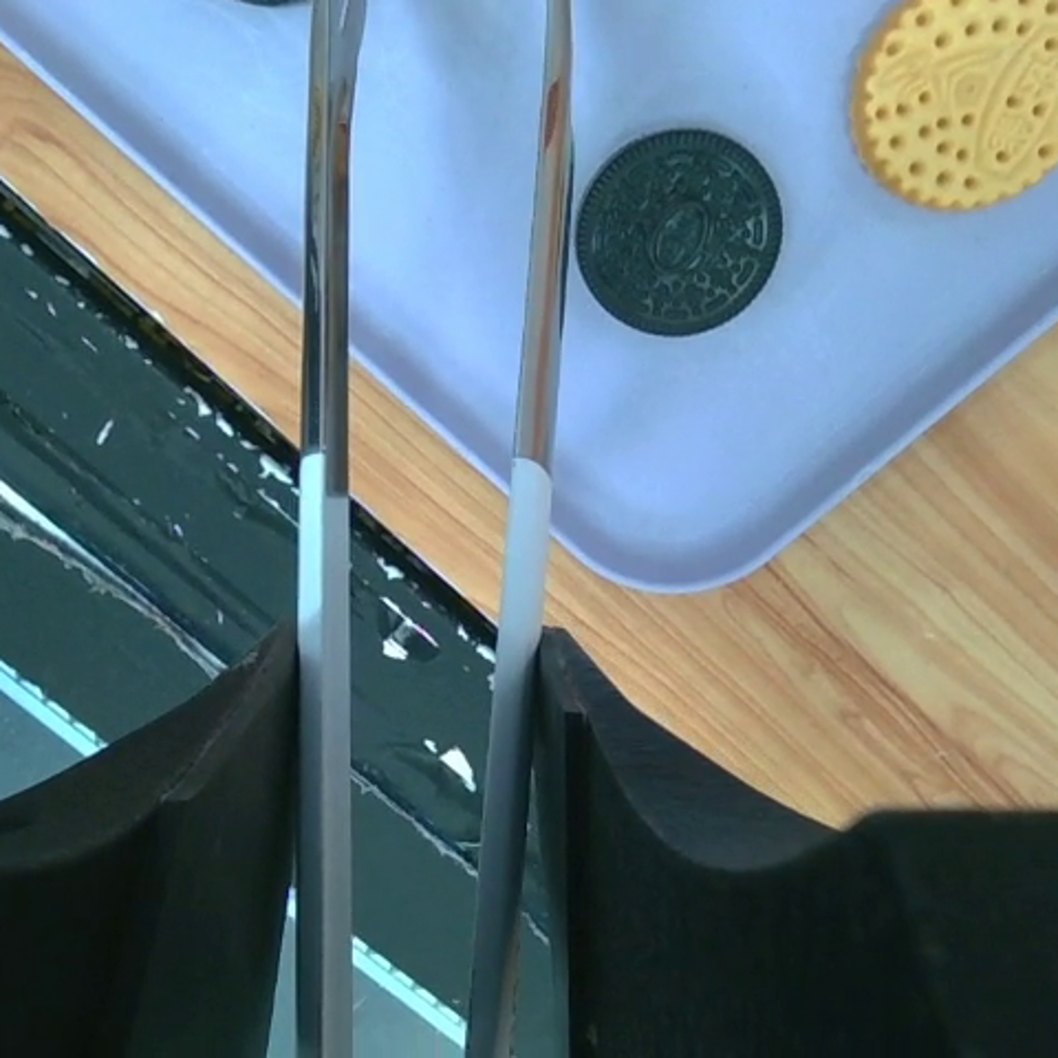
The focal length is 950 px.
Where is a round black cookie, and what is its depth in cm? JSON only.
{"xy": [679, 210], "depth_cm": 21.2}
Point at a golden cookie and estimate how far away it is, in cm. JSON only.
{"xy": [979, 67], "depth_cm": 19.3}
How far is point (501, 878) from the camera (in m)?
0.134
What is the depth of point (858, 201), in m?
0.216
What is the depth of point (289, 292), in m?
0.238
